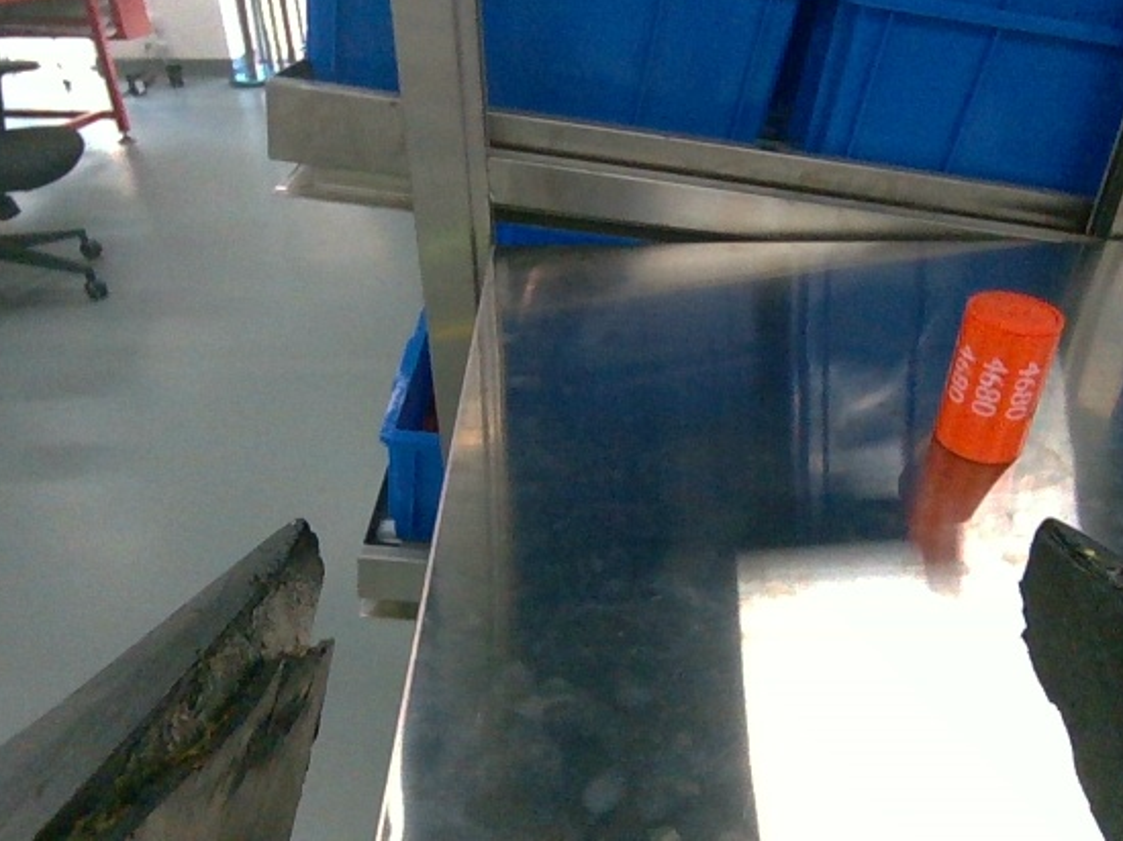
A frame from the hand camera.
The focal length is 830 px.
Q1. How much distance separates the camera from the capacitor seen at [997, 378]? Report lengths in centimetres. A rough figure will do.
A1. 43 cm

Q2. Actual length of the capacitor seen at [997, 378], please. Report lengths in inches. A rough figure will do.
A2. 4 in

